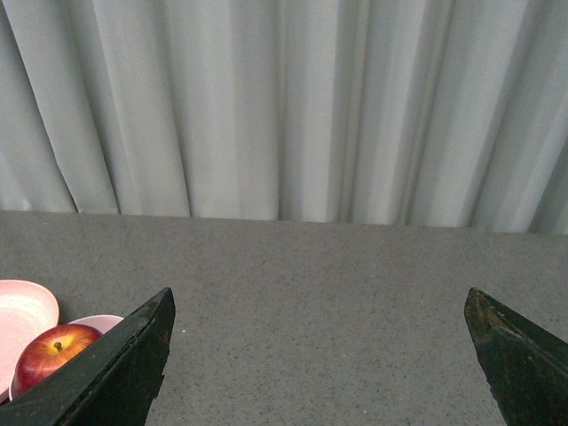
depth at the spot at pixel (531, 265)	22.4 in.
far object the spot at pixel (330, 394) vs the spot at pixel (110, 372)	The spot at pixel (330, 394).
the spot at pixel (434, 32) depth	21.0 in.
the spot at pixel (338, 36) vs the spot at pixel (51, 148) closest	The spot at pixel (338, 36).
